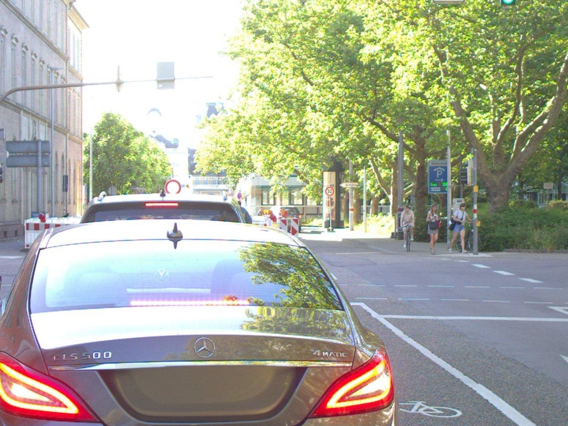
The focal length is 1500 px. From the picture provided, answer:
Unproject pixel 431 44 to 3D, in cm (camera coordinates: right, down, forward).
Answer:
(539, -609, 5487)

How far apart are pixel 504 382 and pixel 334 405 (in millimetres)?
7703

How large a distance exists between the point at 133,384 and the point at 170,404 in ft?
0.52

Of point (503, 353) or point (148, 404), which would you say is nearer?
point (148, 404)

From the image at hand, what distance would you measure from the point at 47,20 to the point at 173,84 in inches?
1028

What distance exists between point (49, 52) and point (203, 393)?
67559 millimetres

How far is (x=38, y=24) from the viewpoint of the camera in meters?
68.2

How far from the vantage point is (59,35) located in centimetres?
7521

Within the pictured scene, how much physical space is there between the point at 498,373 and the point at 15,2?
49.6 m

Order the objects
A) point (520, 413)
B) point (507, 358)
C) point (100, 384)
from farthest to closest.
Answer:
point (507, 358)
point (520, 413)
point (100, 384)

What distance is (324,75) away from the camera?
72.3 meters

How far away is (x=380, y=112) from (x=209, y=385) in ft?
232

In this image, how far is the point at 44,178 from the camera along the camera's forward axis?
2733 inches

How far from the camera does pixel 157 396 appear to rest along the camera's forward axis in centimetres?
569

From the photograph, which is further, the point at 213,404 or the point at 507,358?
the point at 507,358

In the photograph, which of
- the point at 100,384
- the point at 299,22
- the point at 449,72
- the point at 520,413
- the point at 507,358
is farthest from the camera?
the point at 299,22

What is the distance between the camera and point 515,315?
70.8ft

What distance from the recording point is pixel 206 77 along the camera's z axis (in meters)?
47.8

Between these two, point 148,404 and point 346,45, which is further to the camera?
point 346,45

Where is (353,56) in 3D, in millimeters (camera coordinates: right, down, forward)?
(3095, -6933, 66951)

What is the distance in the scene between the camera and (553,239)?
4967cm

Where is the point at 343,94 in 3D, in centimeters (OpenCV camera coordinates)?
(282, -559, 7111)

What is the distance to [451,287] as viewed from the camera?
28.1m
